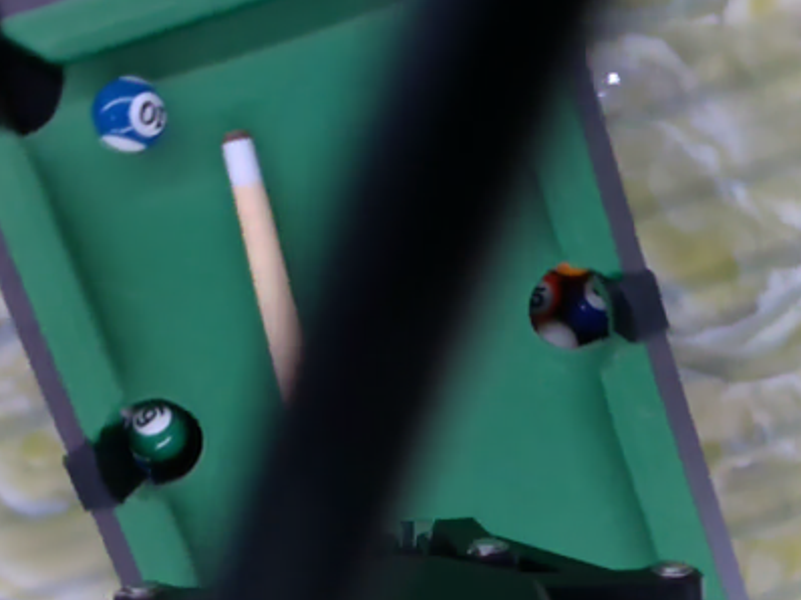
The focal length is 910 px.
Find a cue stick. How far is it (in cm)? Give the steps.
Location: (272, 286)
Opposite edges: (234, 131), (293, 373)
Size in pixels = √((293 − 234)² + (373 − 131)²) = 249 px
True size ≈ 9.5 cm
Distance = focal length × true size ÷ size in pixels = 910 × 9.5 ÷ 249 = 34.7 cm
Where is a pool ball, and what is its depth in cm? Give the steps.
Location: (129, 111)
Opposite edges: (129, 77), (129, 152)
Size in pixels = 152 − 77 = 75 px
True size ≈ 2.6 cm
Distance = focal length × true size ÷ size in pixels = 910 × 2.6 ÷ 75 = 31.5 cm
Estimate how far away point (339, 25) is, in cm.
34.2
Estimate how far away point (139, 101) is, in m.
0.321
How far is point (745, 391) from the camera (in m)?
0.420
